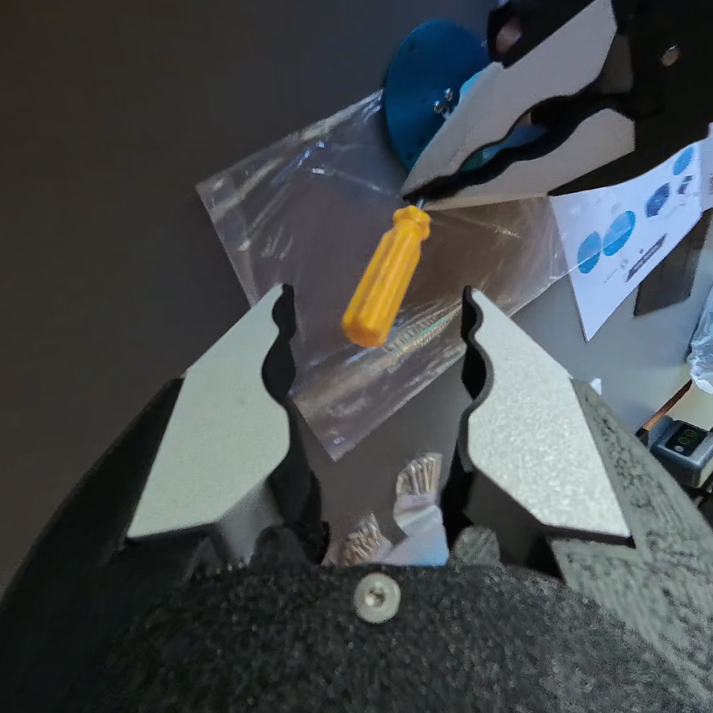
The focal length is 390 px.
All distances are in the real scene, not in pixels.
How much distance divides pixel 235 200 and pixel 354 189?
6.1cm

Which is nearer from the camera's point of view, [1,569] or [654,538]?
[654,538]

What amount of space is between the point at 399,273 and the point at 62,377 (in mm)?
142

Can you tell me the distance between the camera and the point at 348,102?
0.594 ft

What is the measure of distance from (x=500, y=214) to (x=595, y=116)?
3.95 inches

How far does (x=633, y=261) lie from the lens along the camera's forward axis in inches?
13.87

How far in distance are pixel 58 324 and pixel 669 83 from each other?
10.28 inches

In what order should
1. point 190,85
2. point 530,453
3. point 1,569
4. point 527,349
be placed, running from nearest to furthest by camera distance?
1. point 530,453
2. point 527,349
3. point 190,85
4. point 1,569

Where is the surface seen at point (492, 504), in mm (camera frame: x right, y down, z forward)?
(24, 26, 68)

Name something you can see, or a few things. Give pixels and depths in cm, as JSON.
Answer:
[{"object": "blue disc", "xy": [426, 79], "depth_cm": 19.1}, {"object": "handle", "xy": [386, 276], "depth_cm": 14.4}, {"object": "printed sheet", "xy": [646, 219], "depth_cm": 33.9}]

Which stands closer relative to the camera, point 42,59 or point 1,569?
point 42,59

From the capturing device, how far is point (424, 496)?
0.299 m

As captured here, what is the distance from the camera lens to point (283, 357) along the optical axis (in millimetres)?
105

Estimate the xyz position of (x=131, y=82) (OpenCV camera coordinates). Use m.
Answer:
(-0.083, -0.102, 0.144)

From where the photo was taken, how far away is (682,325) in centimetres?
45.9

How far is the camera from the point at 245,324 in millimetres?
113

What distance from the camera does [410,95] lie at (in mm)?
190

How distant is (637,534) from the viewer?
0.194ft
